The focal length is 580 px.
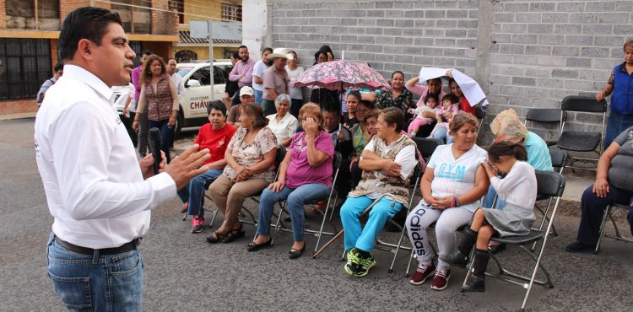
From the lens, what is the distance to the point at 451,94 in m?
7.62

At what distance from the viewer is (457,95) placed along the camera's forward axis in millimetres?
7656

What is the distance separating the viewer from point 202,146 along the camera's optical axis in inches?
265

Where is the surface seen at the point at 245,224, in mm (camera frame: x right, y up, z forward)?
(-795, -767, 6516)

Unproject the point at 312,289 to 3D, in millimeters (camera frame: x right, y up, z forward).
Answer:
(-31, -1076, 4703)

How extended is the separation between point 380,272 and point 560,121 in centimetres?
377

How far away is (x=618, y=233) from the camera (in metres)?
5.52

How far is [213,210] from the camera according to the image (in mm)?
6957

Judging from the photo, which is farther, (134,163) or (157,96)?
(157,96)

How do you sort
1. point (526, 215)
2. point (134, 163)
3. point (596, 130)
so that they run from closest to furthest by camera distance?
point (134, 163), point (526, 215), point (596, 130)

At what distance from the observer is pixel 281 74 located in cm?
949

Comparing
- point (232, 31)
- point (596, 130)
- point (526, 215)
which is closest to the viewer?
point (526, 215)

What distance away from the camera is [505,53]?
25.9 feet

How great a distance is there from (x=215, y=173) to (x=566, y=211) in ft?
13.1

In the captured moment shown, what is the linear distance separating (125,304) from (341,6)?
8.06m

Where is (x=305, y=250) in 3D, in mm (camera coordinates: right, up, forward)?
(-110, -914, 5625)

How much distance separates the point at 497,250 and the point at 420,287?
1136mm

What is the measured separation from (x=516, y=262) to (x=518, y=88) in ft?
11.1

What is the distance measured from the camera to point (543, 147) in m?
5.34

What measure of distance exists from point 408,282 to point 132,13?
870 inches

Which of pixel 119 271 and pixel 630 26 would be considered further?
pixel 630 26

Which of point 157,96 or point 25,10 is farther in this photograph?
point 25,10

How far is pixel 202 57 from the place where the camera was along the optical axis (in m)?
29.3
